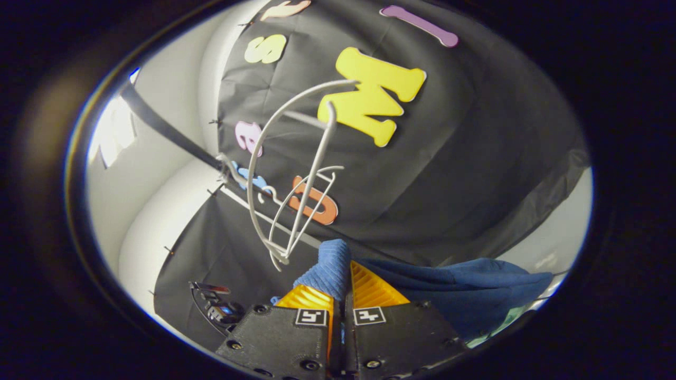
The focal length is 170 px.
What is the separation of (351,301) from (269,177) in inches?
35.01

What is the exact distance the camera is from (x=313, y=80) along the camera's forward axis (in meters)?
0.48

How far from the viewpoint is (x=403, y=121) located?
495 mm

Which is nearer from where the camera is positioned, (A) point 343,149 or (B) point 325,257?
(B) point 325,257

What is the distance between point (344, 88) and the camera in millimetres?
473

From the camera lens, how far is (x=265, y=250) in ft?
2.92

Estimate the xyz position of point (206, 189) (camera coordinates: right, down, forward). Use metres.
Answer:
(-1.115, -0.049, 1.118)

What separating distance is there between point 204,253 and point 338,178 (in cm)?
117.1

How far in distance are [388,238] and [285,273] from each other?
65.5 centimetres

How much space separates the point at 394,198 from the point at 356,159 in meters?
0.25

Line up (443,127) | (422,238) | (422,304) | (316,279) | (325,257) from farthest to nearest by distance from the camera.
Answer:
(422,238) → (443,127) → (325,257) → (316,279) → (422,304)

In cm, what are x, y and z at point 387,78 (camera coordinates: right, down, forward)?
(15.4, -41.8, 40.8)

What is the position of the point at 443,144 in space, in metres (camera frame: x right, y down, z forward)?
(0.364, -0.198, 0.491)

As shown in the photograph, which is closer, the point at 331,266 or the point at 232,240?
the point at 331,266

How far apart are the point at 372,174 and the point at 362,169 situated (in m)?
0.05

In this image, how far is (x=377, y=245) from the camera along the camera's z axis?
0.93m

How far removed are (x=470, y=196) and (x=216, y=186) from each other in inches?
65.44

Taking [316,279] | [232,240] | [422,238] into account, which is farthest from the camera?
[232,240]

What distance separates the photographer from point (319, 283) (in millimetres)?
97

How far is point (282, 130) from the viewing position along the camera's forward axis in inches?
25.68

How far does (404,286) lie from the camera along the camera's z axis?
122 mm

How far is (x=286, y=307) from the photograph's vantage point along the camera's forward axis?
66 millimetres
